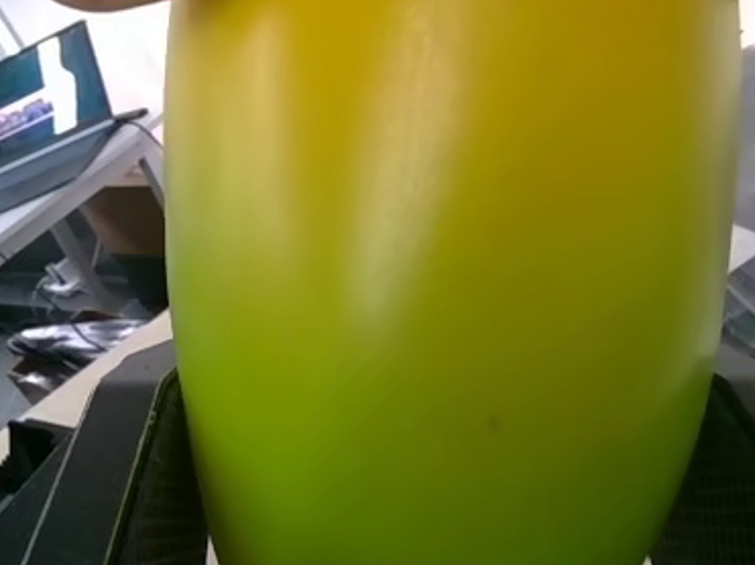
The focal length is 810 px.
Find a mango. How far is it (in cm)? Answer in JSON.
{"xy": [454, 106], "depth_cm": 5.5}
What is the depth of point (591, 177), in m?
0.056
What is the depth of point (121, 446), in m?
0.069
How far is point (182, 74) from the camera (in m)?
0.067
